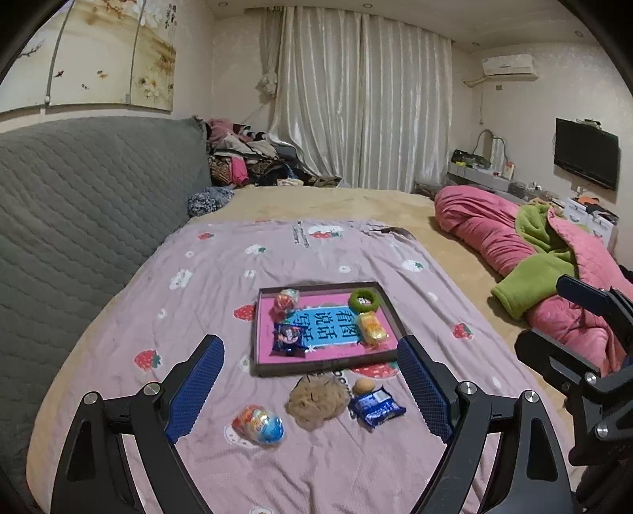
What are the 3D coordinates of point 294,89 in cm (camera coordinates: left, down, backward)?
(18.8, -196.5, -210.2)

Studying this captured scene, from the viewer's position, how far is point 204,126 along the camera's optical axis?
1.506 meters

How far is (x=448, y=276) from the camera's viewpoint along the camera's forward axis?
70.3 cm

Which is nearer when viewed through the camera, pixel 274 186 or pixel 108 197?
pixel 108 197

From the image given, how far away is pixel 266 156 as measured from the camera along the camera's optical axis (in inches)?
76.01

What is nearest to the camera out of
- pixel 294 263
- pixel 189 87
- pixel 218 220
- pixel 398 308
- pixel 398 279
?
pixel 398 308

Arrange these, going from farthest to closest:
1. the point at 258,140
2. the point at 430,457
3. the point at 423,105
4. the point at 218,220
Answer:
1. the point at 423,105
2. the point at 258,140
3. the point at 218,220
4. the point at 430,457

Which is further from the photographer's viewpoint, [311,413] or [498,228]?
[498,228]

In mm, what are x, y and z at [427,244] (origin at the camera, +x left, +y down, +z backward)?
(-464, -105, -906)

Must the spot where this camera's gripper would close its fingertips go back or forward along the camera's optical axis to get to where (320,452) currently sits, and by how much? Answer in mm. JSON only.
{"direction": "forward", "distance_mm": 154}

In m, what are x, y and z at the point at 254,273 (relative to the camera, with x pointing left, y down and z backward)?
(0.167, 0.006, -0.690)

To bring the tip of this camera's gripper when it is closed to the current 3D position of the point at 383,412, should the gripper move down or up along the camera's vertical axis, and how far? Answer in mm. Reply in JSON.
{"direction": "down", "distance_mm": 184}

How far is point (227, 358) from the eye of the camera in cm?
43.8

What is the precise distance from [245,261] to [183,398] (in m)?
0.692

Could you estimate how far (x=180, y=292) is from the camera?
0.597 meters

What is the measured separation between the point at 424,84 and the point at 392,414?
132.63 inches

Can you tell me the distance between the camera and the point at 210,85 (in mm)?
1959

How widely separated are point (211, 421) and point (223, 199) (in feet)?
4.140

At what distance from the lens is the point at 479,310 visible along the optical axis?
56.7cm

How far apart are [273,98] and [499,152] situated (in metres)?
2.984

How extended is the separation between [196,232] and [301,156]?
1.951 m

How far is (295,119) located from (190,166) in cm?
153.8

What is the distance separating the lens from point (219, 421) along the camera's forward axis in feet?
1.034

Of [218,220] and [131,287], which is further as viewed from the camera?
[218,220]

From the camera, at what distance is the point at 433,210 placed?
1360 mm

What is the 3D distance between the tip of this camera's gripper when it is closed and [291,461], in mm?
276

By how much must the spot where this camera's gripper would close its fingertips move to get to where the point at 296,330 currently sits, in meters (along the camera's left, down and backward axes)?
(0.033, 0.086, -0.355)
